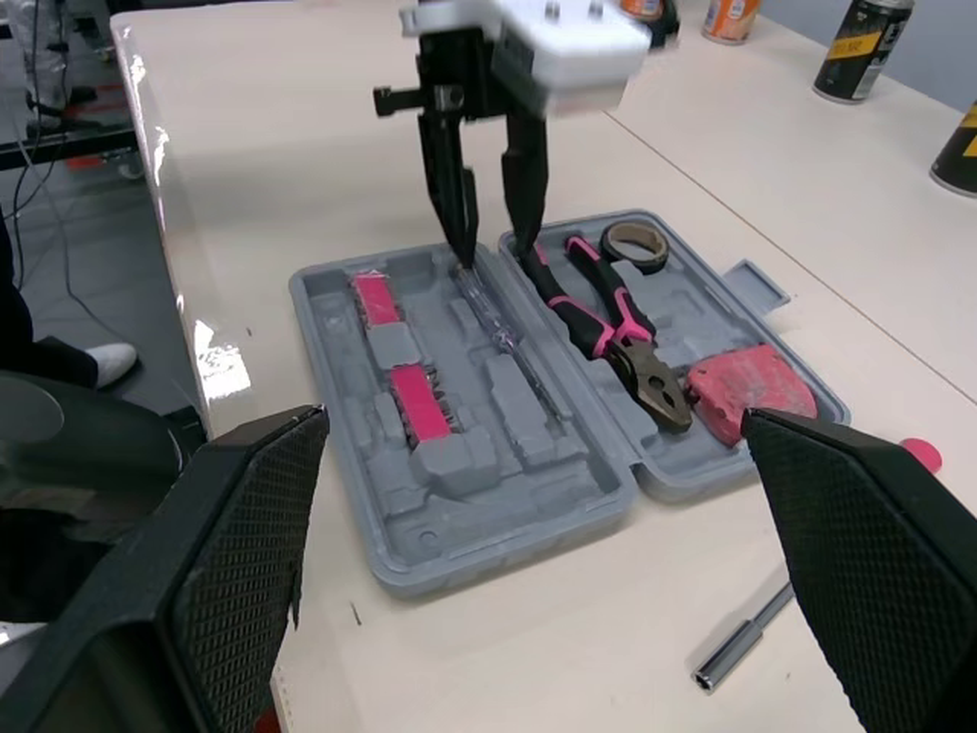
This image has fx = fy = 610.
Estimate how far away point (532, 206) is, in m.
0.316
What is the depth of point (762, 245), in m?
0.421
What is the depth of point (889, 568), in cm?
6.7
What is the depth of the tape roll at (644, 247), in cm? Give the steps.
Real size ≈ 4.4 cm
Opposite edges: (603, 232), (667, 256)
Apparent size = sqrt((667 - 603)^2 + (256 - 232)^2) = 68 px
Distance = focal length * real size / apparent size = 610 * 4.4 / 68 = 39.5 cm
